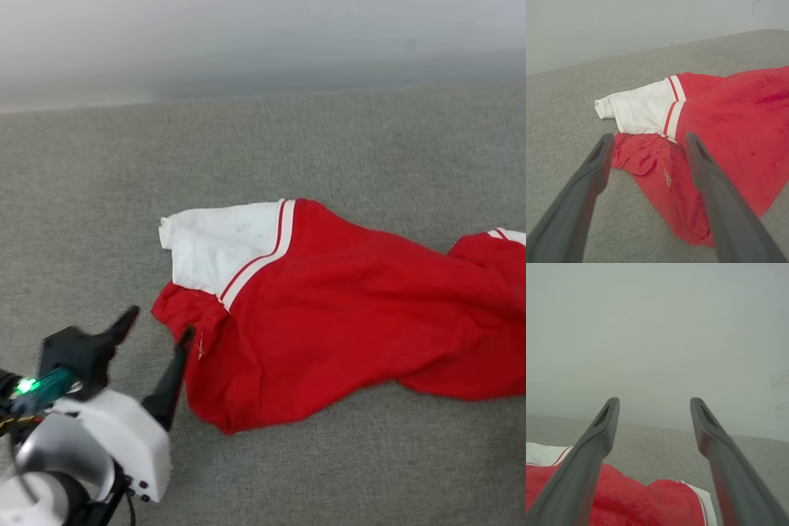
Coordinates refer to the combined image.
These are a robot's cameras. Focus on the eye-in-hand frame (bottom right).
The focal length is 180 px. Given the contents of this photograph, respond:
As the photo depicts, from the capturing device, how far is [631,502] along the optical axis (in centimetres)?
17.8

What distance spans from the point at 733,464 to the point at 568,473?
0.202 ft

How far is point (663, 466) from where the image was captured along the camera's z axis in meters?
0.322

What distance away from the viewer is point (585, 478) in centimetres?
6.6

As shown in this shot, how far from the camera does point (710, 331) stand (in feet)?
1.772

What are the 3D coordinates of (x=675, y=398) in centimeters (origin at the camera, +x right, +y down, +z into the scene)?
(6.2, 1.3, 62.5)

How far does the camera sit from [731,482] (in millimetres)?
63

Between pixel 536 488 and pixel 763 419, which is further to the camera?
pixel 763 419

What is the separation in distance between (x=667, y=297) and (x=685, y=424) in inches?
16.82

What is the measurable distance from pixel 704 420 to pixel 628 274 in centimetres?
56.6

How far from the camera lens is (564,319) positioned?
0.567 metres

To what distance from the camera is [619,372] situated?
611 millimetres

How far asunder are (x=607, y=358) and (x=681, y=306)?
29.0 centimetres

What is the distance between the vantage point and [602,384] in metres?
0.632

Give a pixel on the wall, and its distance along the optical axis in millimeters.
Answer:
[653,336], 560 millimeters

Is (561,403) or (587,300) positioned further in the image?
(561,403)

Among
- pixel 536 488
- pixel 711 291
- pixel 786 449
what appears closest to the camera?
pixel 536 488

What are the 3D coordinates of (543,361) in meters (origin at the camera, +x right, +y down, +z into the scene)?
(-0.413, -0.122, 0.624)
